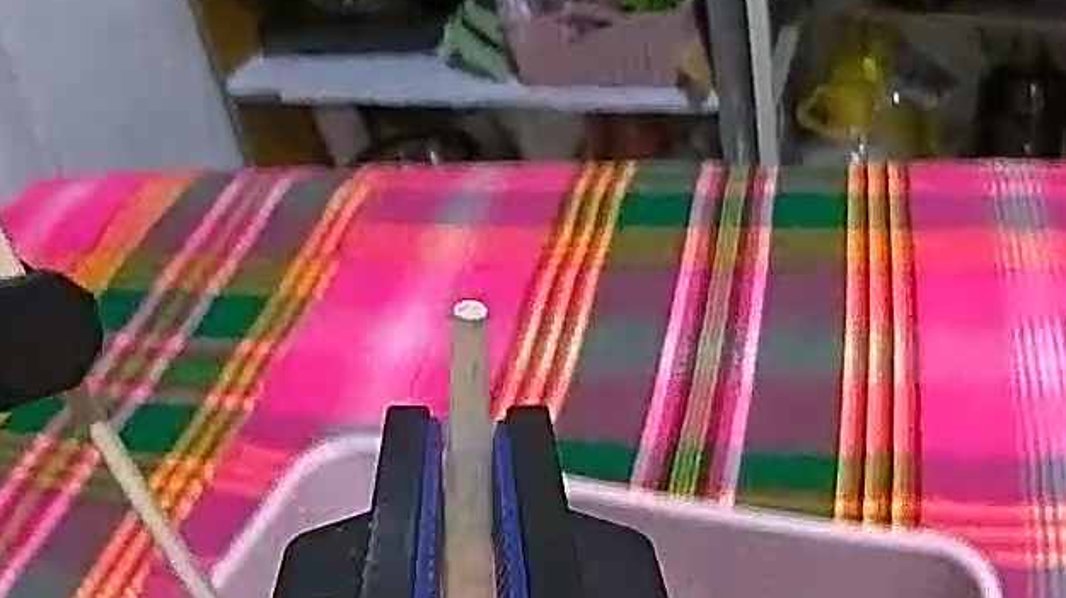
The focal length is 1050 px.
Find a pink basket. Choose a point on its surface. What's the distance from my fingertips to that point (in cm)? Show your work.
Where the fingertips would meet: at (464, 466), depth ≈ 12.9 cm
Pink basket: at (590, 45), depth ≈ 117.9 cm
Ahead = object depth − fingertip depth = 117.9 − 12.9 = 105.0 cm
Right of the fingertips ≈ 15.2 cm
Down from the fingertips ≈ -18.6 cm
Distance = √(ahead² + right² + down²) = √(105.0² + 15.2² + (-18.6)²) = 107.7 cm
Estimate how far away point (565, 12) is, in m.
1.172
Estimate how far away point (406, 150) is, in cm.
156.6
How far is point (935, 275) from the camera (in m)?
0.428
